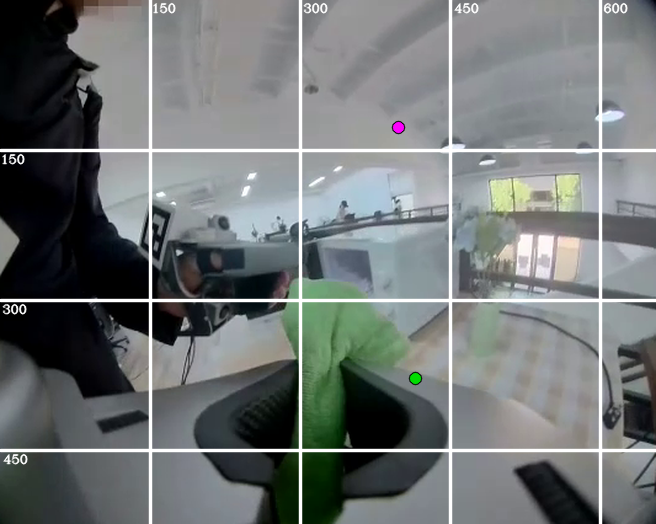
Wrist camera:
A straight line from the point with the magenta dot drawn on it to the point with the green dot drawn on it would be 516.7cm long.
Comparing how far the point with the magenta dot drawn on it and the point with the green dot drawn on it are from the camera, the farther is the point with the magenta dot drawn on it.
